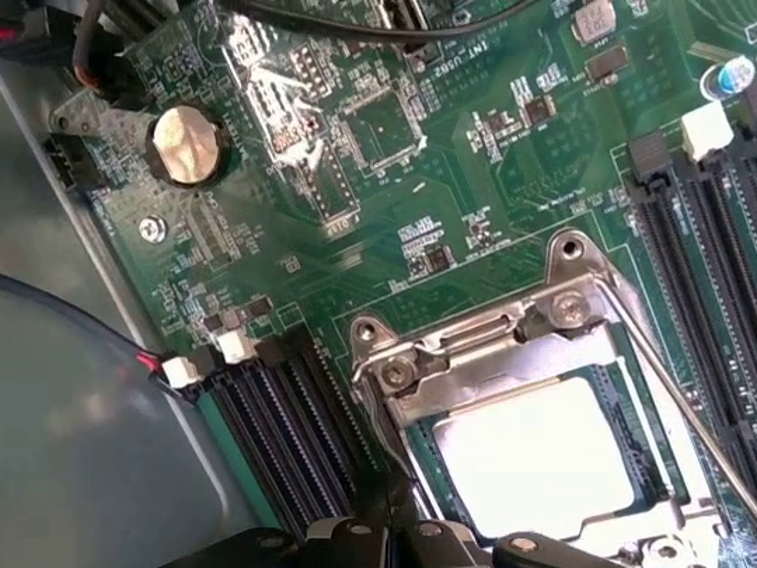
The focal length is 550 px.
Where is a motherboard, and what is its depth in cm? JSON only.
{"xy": [452, 184], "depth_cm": 13.8}
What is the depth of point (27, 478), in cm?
12.3
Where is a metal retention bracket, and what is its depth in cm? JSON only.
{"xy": [481, 351], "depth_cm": 14.2}
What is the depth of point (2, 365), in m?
0.128
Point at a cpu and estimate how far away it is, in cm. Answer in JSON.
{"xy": [540, 456], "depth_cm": 14.4}
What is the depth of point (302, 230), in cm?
15.2
